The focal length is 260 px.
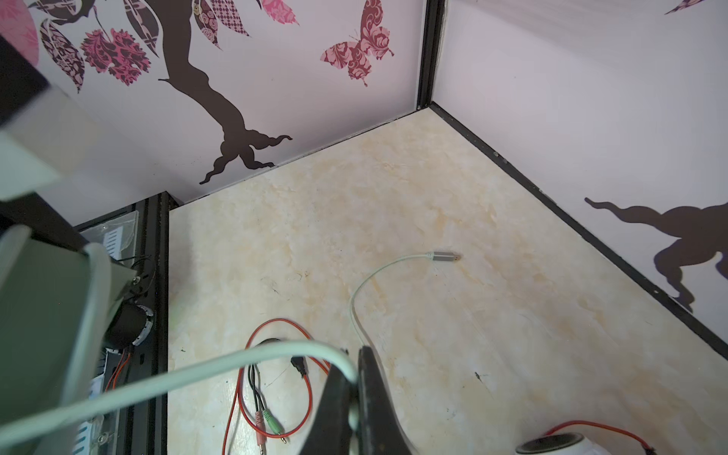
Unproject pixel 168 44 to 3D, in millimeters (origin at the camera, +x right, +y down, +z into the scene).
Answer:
(-326, -284, 452)

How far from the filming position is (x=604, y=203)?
1.438 ft

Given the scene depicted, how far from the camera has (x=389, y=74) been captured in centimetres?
66.6

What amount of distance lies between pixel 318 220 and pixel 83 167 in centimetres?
49.3

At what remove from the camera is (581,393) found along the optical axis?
0.324 metres

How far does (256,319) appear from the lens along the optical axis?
1.385 ft

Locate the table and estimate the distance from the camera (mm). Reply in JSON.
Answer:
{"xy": [472, 177], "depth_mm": 545}

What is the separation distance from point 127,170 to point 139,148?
60 millimetres

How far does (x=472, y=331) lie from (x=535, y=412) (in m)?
0.105

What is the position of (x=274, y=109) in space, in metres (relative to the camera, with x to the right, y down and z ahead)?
(-0.187, -0.235, 0.606)

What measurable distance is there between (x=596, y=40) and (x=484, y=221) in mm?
293

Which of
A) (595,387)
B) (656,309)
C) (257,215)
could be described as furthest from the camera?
(257,215)

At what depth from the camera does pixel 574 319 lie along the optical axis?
14.66 inches

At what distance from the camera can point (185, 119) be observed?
54.3 centimetres

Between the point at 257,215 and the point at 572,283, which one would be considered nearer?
the point at 572,283

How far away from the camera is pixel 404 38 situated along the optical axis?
61.9cm

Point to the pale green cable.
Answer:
(236,363)

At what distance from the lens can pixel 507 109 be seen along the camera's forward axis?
53.9cm

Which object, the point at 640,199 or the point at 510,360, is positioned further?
the point at 640,199
